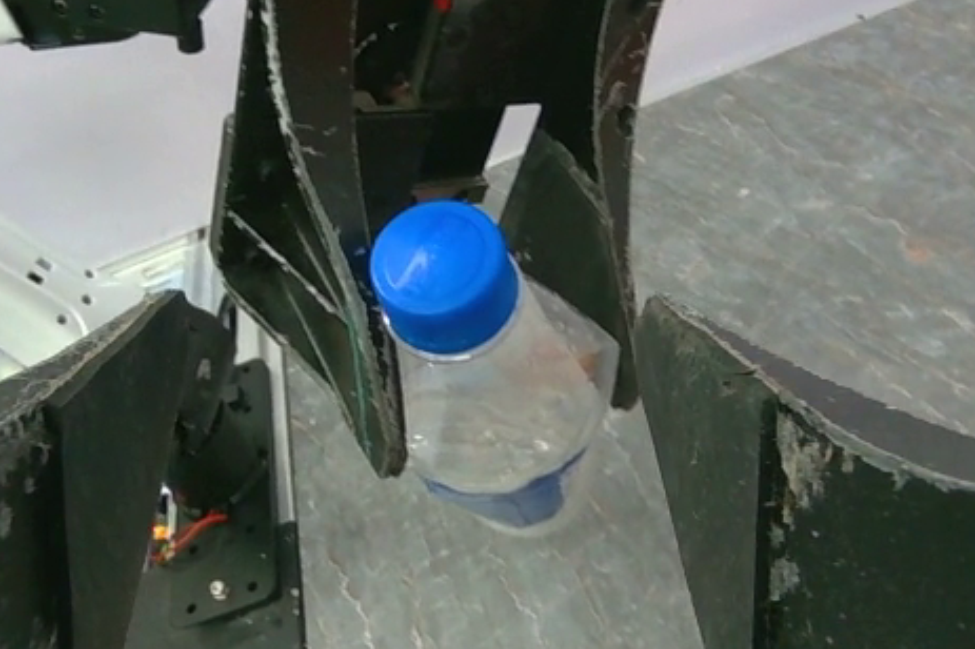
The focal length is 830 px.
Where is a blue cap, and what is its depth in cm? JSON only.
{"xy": [441, 268], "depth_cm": 17.1}
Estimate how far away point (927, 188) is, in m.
0.565
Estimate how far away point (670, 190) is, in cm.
64.6
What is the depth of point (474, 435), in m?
0.199
